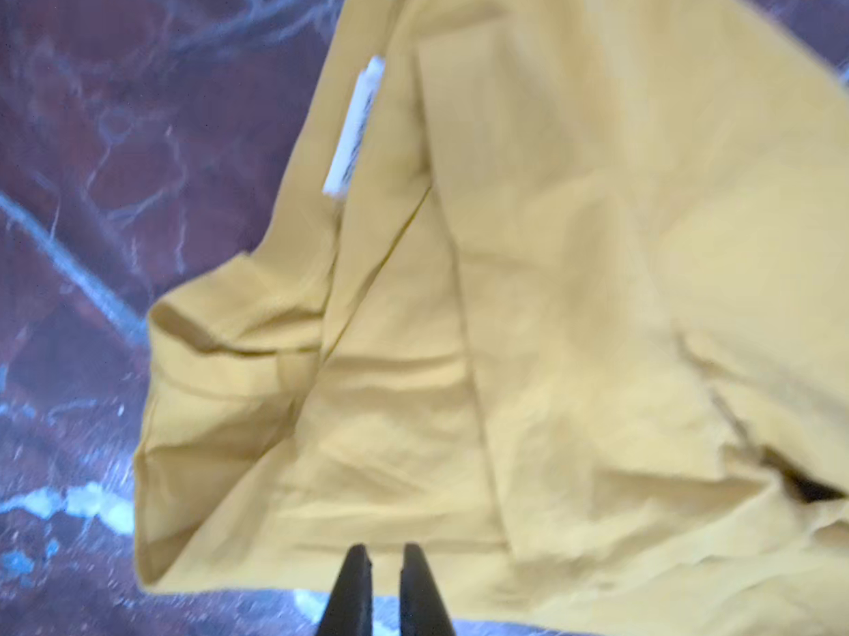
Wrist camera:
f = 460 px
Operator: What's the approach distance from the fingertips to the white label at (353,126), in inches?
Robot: About 4.3 inches, forward only.
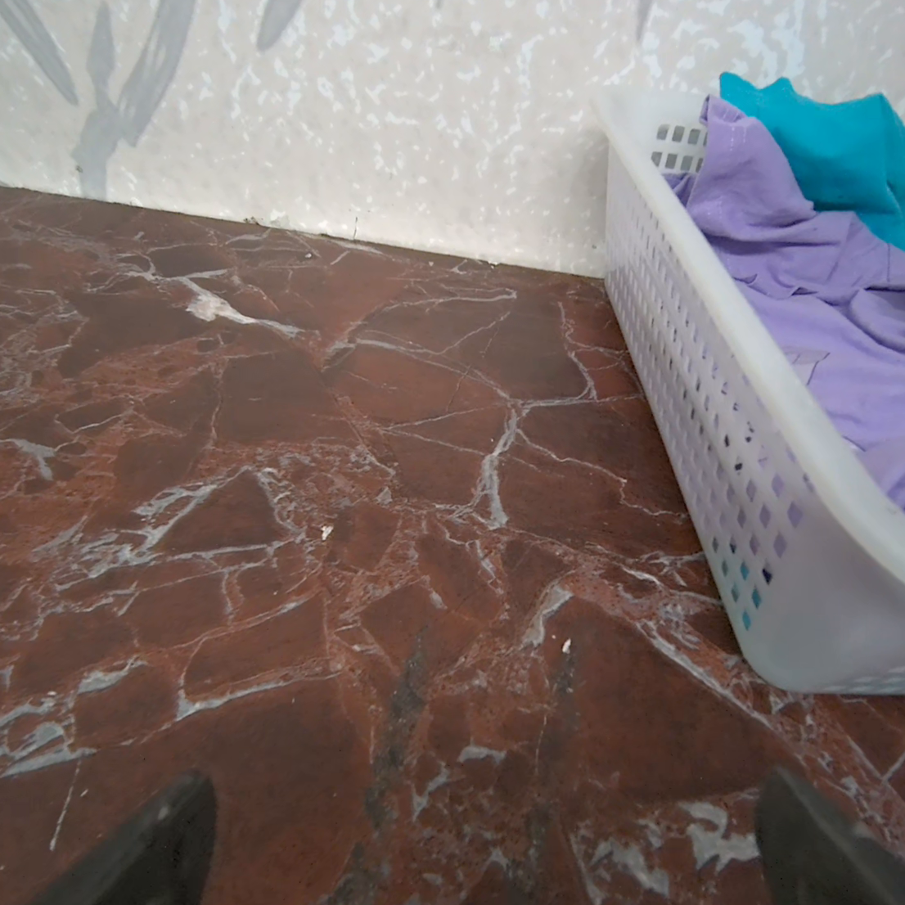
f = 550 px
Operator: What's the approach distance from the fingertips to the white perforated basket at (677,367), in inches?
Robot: About 6.9 inches, forward only.
